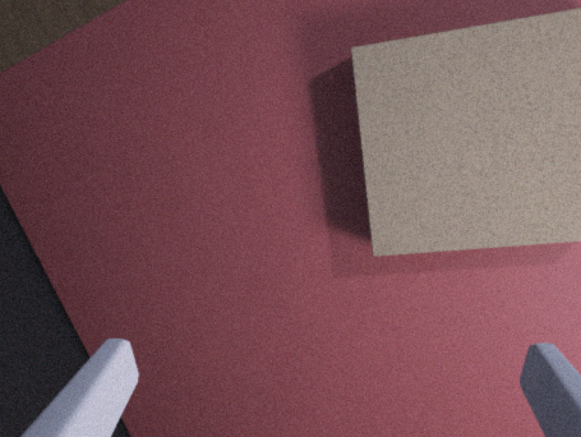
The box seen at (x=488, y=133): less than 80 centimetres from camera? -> yep
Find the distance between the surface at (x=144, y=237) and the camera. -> approx. 47.5 centimetres
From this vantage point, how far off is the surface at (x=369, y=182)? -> approx. 36.5 centimetres
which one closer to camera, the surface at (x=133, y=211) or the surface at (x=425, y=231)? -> the surface at (x=425, y=231)
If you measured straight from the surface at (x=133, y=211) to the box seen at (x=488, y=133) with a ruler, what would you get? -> approx. 36.8 centimetres
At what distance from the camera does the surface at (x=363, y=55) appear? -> approx. 34.4 centimetres
